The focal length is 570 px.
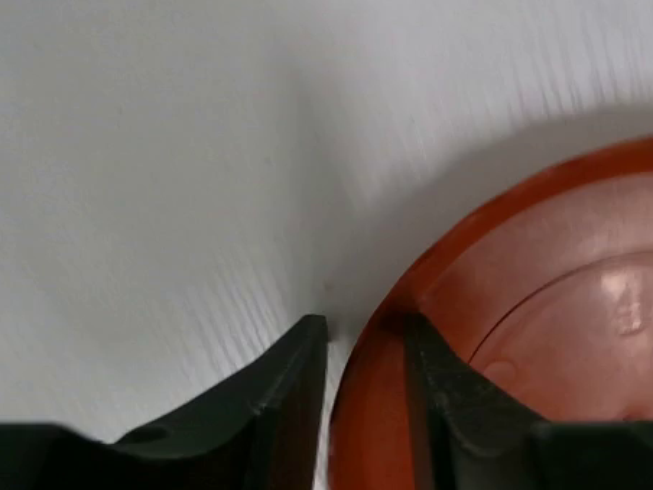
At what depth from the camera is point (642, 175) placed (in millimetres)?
118

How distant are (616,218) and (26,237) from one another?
14.1 centimetres

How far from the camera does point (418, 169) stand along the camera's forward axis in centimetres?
13.1

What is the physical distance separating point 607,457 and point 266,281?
11.8 cm

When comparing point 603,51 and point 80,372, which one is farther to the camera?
point 80,372

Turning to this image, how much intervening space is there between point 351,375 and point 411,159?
0.06 m

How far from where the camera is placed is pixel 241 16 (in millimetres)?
124

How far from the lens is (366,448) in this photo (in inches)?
5.79

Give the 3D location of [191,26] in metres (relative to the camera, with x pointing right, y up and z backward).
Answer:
(-0.029, 0.047, -0.126)

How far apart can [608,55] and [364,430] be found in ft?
0.35

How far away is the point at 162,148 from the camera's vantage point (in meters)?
0.14

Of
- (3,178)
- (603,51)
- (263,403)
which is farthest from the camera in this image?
(3,178)

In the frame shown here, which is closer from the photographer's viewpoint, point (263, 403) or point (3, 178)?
point (263, 403)

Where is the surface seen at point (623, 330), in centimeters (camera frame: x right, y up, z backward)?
(7.2, -2.1, -13.0)

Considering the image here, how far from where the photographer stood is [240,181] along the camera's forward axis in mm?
136

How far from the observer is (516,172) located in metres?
0.13

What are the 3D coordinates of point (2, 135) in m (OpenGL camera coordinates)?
(-0.074, 0.025, -0.138)

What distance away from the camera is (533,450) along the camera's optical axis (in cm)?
3.5

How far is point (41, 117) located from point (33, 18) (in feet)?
0.07

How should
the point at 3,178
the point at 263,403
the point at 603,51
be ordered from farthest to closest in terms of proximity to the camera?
the point at 3,178 → the point at 603,51 → the point at 263,403

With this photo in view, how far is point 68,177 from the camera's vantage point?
0.460ft

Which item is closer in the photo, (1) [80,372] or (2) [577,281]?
(2) [577,281]

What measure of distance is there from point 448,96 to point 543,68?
0.02 m
